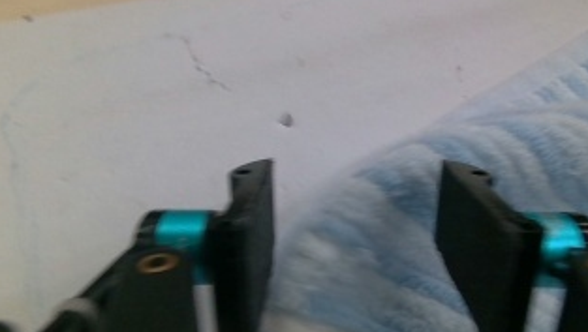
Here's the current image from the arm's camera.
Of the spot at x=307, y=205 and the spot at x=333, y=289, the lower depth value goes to the spot at x=333, y=289.
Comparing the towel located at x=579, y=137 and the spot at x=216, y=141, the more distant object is the spot at x=216, y=141.
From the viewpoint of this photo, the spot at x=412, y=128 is 159 millimetres away.
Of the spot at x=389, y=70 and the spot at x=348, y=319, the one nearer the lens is the spot at x=348, y=319.
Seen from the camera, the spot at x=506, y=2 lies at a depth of 214 millimetres.
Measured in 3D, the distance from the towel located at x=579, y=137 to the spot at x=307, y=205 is 83 millimetres.
